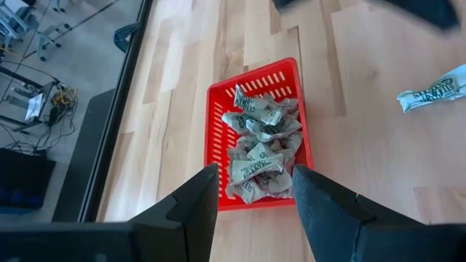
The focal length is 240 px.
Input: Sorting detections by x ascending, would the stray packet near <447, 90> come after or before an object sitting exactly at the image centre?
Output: after
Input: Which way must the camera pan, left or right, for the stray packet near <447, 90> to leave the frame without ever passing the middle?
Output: left
